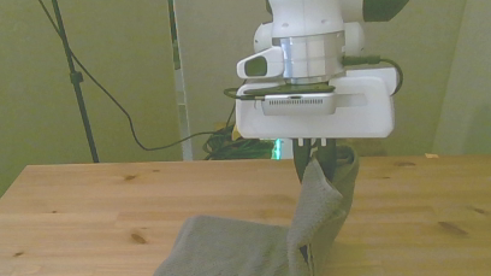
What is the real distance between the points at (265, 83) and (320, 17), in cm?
10.2
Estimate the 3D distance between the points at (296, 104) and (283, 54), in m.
0.068
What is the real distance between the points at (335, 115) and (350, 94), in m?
0.030
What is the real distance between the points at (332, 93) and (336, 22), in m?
0.080
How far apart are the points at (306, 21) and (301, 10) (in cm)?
1.3
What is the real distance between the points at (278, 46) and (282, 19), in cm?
2.9
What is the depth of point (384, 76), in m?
0.552
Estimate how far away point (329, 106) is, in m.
0.577
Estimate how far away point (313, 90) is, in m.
0.565
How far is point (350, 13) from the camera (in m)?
0.601
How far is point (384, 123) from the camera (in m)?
0.559
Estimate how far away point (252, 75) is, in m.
0.583
